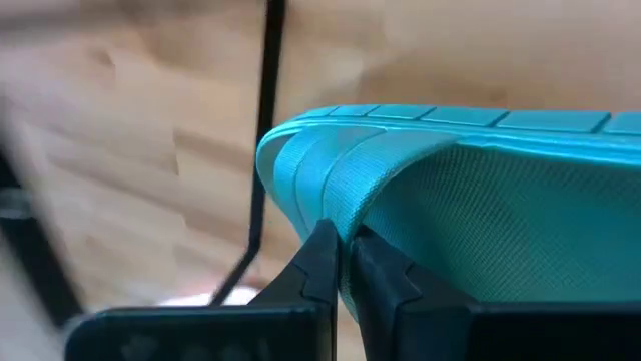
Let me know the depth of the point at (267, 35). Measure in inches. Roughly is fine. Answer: Its depth is about 7 in.
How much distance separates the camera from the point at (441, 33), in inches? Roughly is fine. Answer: 6 in or so.
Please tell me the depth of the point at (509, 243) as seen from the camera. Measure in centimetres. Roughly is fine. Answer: I'd say 12 cm.
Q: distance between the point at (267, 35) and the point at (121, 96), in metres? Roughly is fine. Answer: It's about 0.13 m.
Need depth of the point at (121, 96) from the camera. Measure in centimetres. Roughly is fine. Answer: The depth is 24 cm.
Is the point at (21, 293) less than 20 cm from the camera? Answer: No.
